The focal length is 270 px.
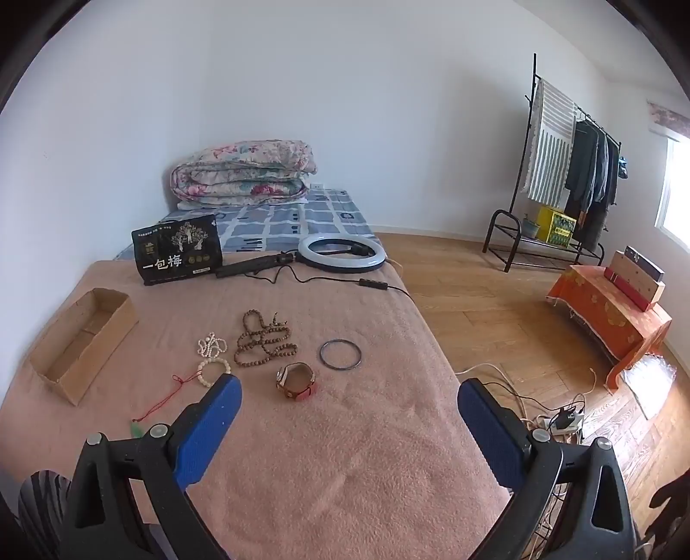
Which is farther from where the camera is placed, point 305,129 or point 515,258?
point 515,258

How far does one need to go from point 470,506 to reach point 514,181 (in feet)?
7.67

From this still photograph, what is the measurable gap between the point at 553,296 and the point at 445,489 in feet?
4.99

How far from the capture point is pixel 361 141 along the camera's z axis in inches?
60.46

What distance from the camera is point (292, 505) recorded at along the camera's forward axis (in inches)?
9.12

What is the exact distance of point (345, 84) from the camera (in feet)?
4.24

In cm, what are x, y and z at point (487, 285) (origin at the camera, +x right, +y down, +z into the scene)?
(83.3, -8.3, 142.2)

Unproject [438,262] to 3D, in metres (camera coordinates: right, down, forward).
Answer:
(0.577, -0.229, 1.595)

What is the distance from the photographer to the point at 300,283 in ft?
2.05

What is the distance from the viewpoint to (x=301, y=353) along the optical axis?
437 mm

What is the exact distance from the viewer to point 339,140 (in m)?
1.52

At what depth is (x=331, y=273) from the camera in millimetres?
673

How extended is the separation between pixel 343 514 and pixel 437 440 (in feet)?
0.53

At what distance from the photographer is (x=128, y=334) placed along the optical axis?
0.41 metres

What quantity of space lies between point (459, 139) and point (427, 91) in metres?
0.43

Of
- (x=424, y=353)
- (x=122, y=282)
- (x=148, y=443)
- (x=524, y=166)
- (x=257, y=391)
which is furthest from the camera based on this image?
(x=524, y=166)

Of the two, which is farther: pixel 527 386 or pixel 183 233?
pixel 527 386

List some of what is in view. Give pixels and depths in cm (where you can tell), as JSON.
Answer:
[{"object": "blown-out window", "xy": [677, 185]}, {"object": "pink blanket", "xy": [324, 452], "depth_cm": 29.6}]
